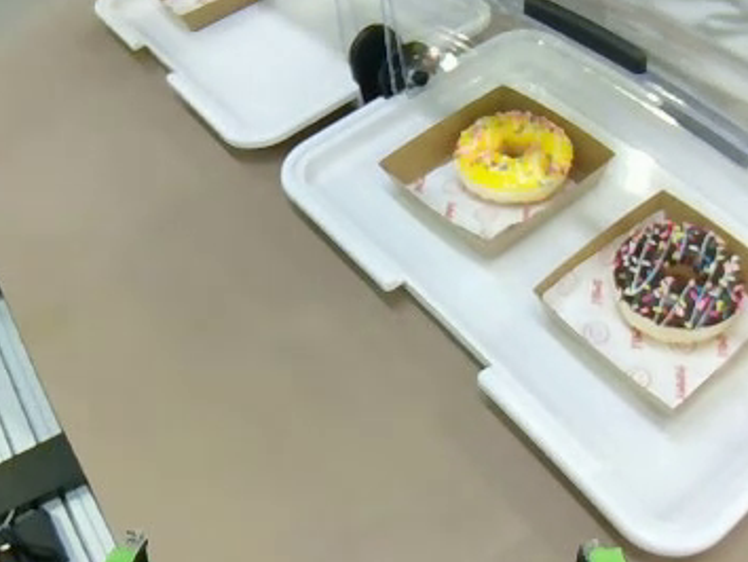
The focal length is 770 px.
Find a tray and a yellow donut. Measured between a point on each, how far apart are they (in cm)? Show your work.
Tray: at (675, 482), depth ≈ 43.5 cm
Yellow donut: at (516, 155), depth ≈ 58.8 cm
Offset in the image plane ≈ 24.6 cm
Depth offset = 58.8 − 43.5 = 15.3 cm
Total distance = √(offset in the image plane² + depth offset²) = √(24.6² + 15.3²) = 29.0 cm
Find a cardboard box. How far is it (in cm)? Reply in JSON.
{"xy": [421, 165], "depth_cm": 62.0}
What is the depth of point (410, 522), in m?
0.469
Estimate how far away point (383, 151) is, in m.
0.642
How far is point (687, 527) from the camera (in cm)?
40.7
